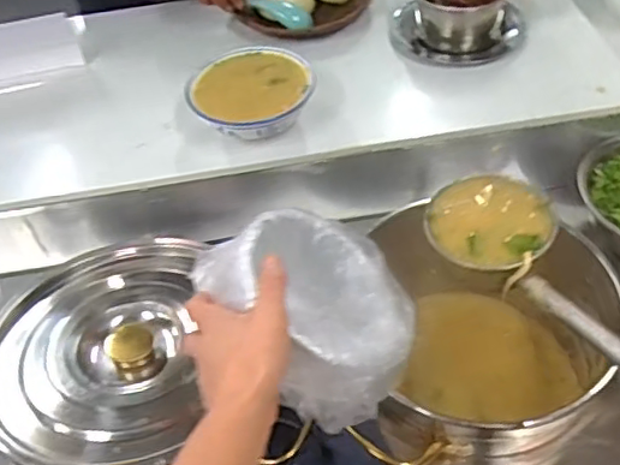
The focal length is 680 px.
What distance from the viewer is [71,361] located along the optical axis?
737 mm

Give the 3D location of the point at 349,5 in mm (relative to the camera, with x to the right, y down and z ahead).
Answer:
(64, -370, 1111)

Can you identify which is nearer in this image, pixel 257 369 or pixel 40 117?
pixel 257 369

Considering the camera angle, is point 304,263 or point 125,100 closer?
point 304,263

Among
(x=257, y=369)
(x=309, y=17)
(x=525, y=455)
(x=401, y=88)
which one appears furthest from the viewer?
(x=309, y=17)

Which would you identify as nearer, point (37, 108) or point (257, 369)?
point (257, 369)

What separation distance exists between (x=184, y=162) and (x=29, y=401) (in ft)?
1.131

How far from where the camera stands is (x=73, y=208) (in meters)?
0.997

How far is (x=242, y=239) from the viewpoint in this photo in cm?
58.5

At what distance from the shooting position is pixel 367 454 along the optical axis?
2.298 feet

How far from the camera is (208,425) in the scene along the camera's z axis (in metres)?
0.438

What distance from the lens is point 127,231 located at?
103.9 cm

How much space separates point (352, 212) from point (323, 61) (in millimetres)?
227

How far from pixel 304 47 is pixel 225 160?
10.96 inches

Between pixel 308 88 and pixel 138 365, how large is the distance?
40.6cm

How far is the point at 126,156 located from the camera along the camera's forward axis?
0.929 m

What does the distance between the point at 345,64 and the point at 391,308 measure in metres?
0.512

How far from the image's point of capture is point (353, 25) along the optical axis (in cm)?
109.6

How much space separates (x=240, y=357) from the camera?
49.0 cm

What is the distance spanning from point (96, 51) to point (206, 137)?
0.315 meters

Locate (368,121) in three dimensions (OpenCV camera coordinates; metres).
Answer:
(0.080, -0.151, 0.927)

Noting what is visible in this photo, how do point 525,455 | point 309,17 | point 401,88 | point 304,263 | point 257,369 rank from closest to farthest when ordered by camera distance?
point 257,369 < point 304,263 < point 525,455 < point 401,88 < point 309,17

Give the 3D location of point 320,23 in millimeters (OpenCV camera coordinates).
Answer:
(16, -331, 1080)
